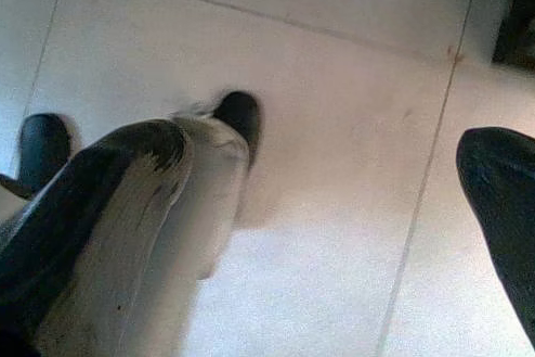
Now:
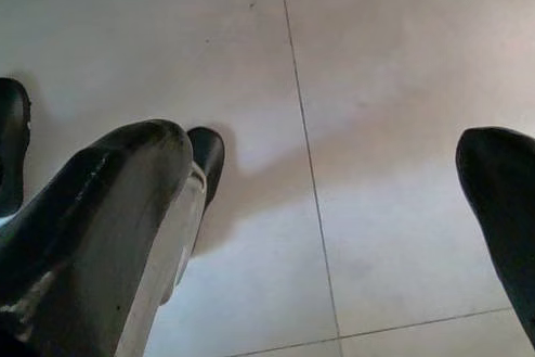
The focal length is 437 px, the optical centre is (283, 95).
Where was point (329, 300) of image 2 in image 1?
out of view
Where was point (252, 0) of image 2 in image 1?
[410, 108]
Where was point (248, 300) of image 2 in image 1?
out of view
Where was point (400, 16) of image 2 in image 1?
hidden
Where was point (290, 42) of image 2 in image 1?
[427, 162]
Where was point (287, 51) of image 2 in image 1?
[421, 169]
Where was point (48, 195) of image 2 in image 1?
on the gripper
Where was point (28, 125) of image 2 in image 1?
hidden
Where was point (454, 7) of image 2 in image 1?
out of view
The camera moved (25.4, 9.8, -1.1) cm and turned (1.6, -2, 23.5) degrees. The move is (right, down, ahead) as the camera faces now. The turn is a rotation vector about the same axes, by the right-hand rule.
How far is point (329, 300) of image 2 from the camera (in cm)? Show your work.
Same point in image 1: out of view, so can't triangulate
Estimated depth ≈ 65.7 cm
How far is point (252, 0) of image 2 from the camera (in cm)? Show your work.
Same point in image 1: (410, 108)
Lens distortion: small
Without the rotation = (410, 108) rotated by (-1.6, 2, -23.5) degrees = (423, 65)
Disparity in x = 423 - 252 = 171 px
Pixels from centre = 423 - 283 = 140 px
Depth = (focal length · move right - pixels from centre · move ahead) / disparity = (437 · 25.4 - 140 · (-1.1)) / 171 = (11099.8 - (-154)) / 171 = 11253.8 / 171 = 65.8 cm
